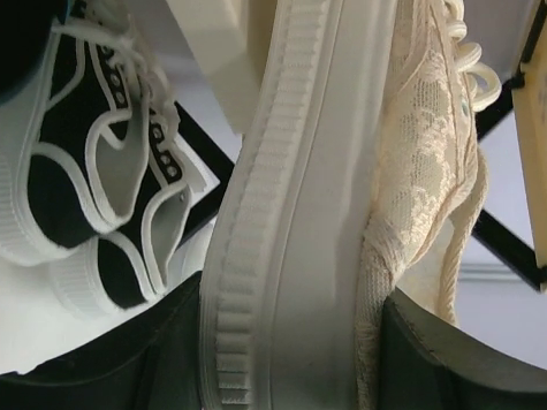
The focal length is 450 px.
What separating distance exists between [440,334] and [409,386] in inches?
0.58

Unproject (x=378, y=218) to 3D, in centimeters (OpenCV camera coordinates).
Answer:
(2.9, 0.4, 12.2)

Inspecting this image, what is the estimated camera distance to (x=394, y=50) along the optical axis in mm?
146

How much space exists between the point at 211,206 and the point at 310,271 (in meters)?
0.396

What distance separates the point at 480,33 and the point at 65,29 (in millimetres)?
379

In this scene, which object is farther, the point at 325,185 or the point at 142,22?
the point at 142,22

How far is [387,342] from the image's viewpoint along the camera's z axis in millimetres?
97

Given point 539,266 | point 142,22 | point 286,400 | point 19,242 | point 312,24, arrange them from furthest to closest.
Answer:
point 142,22 → point 539,266 → point 19,242 → point 312,24 → point 286,400

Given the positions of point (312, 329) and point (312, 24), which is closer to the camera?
point (312, 329)

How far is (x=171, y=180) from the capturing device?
0.364 m

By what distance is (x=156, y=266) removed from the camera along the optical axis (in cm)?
34.4

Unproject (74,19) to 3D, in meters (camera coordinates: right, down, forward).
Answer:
(-0.137, -0.128, 0.316)

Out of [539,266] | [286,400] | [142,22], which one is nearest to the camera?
[286,400]

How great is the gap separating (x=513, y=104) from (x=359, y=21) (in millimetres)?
399

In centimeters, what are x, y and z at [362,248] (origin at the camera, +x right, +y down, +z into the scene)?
(2.4, 1.2, 11.9)

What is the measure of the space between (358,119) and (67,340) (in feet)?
1.242

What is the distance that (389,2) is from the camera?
0.144m

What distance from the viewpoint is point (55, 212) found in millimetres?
280

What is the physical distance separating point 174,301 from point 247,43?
107 millimetres

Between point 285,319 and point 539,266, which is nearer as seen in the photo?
point 285,319

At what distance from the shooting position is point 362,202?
12.2 cm

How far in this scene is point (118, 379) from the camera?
64mm

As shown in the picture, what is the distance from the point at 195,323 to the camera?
0.108 metres
